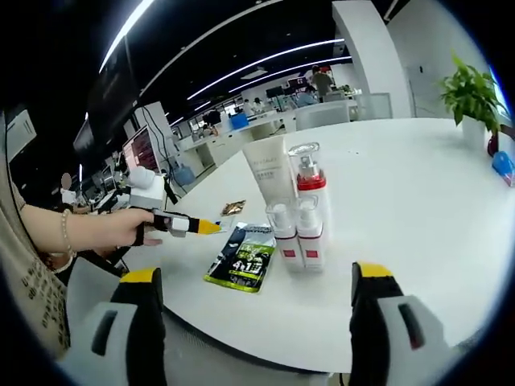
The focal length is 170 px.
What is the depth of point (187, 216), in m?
0.29
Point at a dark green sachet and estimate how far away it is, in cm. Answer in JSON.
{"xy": [241, 262], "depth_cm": 27.9}
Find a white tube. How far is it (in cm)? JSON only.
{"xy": [269, 167], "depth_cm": 21.2}
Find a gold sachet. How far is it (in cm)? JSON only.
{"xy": [232, 208], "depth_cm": 47.0}
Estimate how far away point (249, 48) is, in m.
2.95
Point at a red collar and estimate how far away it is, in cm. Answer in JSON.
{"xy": [307, 183], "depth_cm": 19.6}
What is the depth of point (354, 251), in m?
0.22
